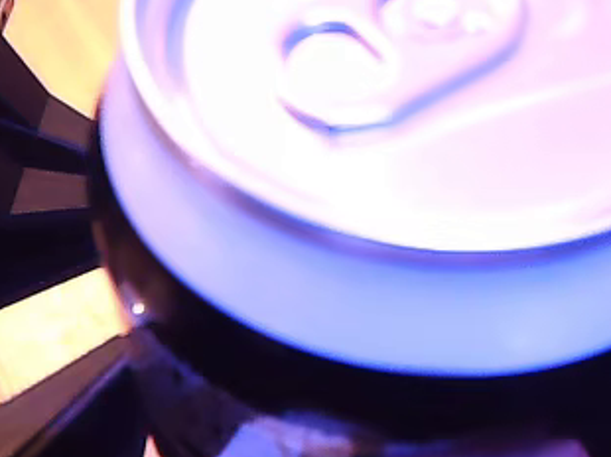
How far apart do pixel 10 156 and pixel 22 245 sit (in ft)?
0.093

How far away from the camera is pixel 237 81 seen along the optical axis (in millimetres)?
83

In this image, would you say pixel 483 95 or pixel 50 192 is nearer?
pixel 483 95

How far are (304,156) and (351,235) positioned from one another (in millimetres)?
11

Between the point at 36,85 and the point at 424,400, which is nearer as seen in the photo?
the point at 424,400

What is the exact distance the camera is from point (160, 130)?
0.255 ft

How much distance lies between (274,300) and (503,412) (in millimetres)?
21

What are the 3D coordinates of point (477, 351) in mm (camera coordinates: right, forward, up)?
(14, 70, -10)

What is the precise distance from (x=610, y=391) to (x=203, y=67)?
1.84 inches

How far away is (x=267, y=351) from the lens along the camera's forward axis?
0.074m

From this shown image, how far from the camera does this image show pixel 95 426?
0.111 metres

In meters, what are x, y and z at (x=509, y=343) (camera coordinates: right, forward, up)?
(0.016, 0.070, -0.009)

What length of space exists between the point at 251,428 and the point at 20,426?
0.110 ft

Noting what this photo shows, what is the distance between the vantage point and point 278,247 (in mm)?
73

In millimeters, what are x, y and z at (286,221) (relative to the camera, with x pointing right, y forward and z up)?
(-2, 73, 1)

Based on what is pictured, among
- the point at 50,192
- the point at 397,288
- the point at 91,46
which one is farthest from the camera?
the point at 91,46

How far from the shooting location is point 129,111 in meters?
0.082

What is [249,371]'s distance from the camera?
0.076m

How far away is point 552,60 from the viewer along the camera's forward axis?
0.084 meters

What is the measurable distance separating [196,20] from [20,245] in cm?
18.6

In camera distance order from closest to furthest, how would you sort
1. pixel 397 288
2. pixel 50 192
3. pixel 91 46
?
pixel 397 288 < pixel 50 192 < pixel 91 46

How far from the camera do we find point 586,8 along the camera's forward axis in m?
0.088

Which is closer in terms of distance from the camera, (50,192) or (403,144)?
(403,144)
